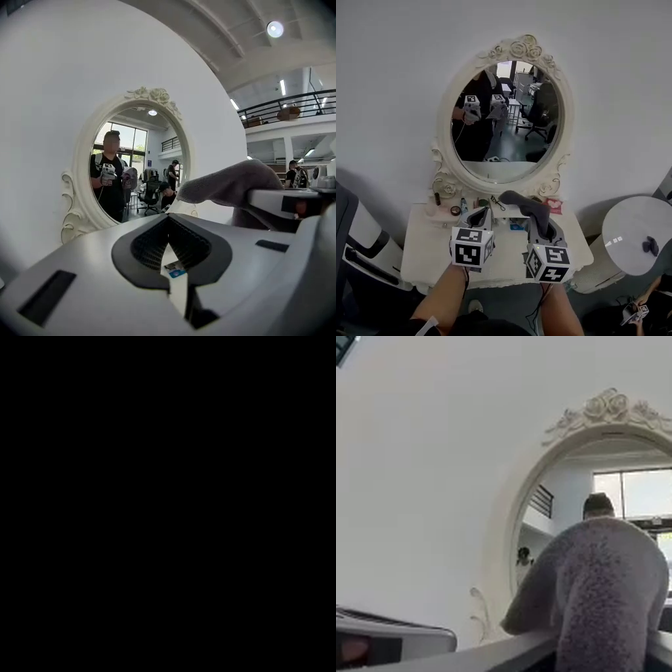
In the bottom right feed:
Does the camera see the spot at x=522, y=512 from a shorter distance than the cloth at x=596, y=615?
No.
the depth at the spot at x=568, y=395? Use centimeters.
53.3 cm.
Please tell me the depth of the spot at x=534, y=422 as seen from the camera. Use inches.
22.0 in.
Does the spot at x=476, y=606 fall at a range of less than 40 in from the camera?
Yes.
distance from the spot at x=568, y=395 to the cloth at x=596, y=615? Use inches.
22.4 in.
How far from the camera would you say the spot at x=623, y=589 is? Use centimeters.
6.9 cm.
